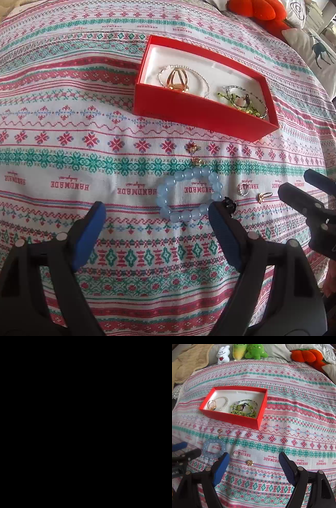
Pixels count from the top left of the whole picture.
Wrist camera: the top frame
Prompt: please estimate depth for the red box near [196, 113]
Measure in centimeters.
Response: Close to 16.7 centimeters.

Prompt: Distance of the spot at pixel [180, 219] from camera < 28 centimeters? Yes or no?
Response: yes

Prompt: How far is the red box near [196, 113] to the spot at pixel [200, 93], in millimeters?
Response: Roughly 26 millimeters.

